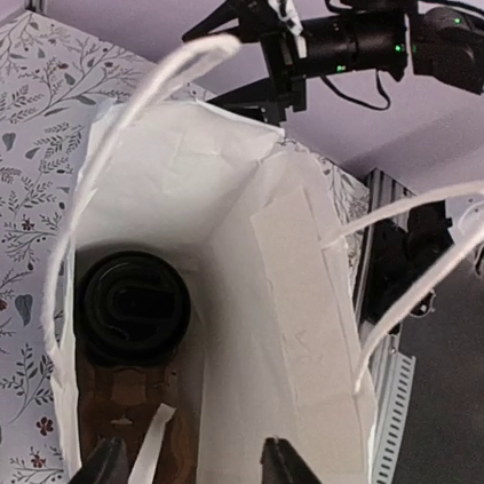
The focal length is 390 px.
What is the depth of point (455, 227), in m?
0.40
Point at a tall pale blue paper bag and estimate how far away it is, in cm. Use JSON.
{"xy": [288, 287], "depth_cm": 21.0}
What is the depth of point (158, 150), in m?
0.23
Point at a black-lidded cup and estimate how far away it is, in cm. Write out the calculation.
Pixel: (134, 309)
Endpoints: (133, 251), (133, 365)
Apparent size = 365 - 251 = 114 px
Actual size ≈ 8.7 cm
Depth = focal length · actual size / apparent size = 390 · 8.7 / 114 = 29.8 cm
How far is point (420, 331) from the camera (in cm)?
52.3
